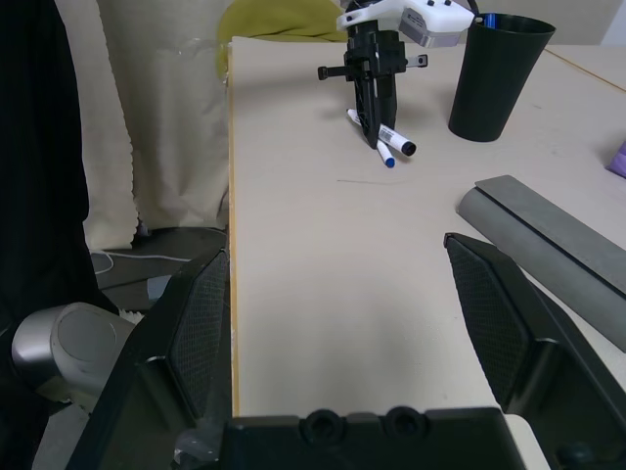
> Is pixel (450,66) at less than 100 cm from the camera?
yes
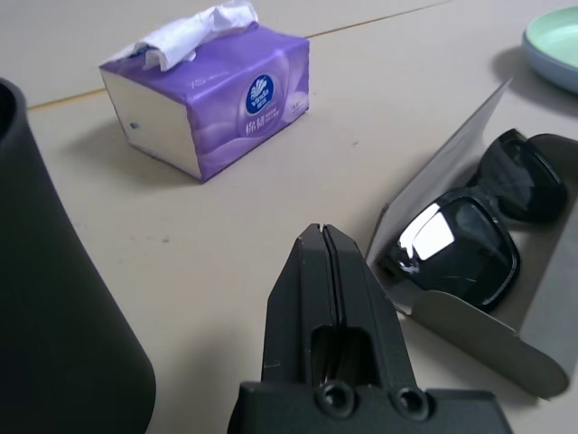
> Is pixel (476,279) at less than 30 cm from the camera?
yes
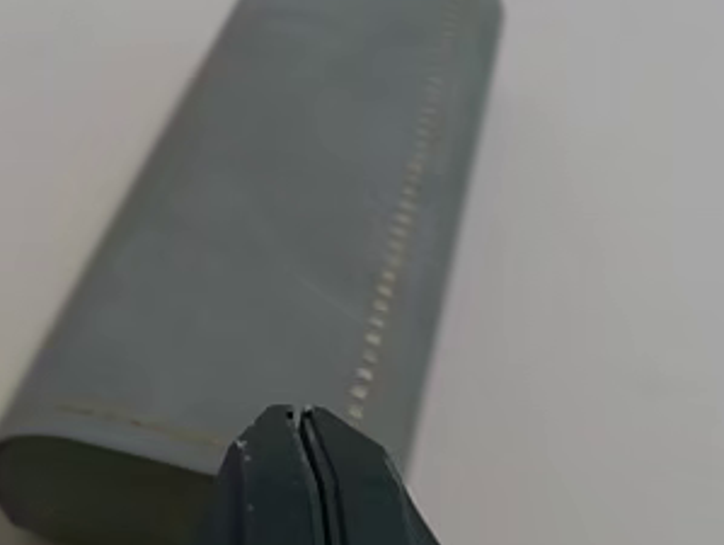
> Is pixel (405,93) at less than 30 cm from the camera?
yes
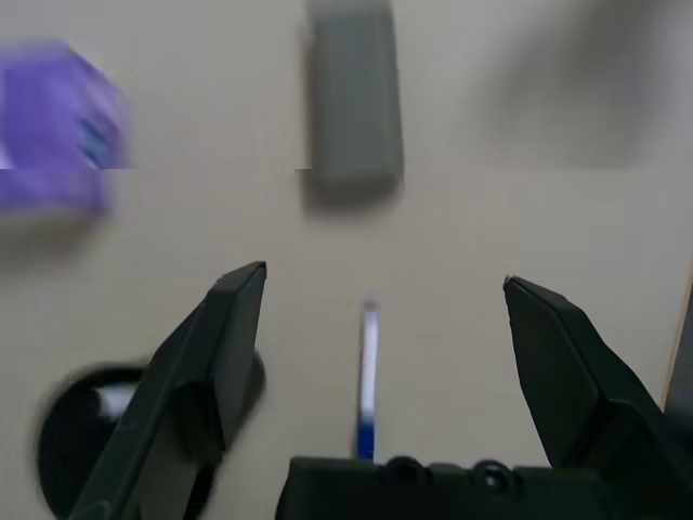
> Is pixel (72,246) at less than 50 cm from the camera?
yes
